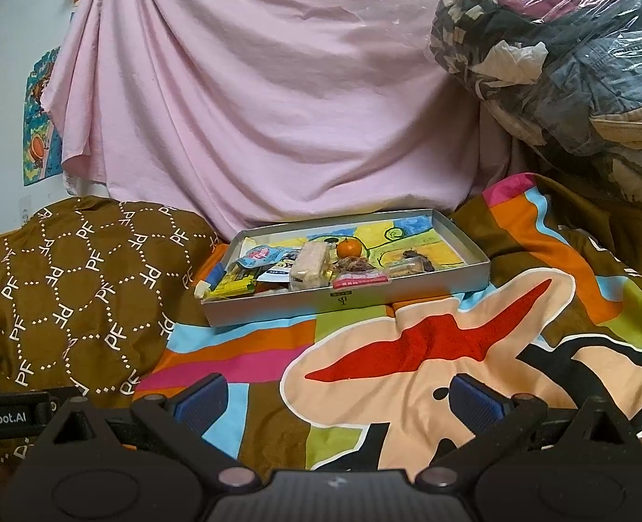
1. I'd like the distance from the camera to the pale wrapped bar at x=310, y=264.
~40.2 cm.
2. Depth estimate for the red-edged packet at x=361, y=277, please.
~37.9 cm.
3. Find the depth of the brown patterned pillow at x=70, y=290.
~38.1 cm.
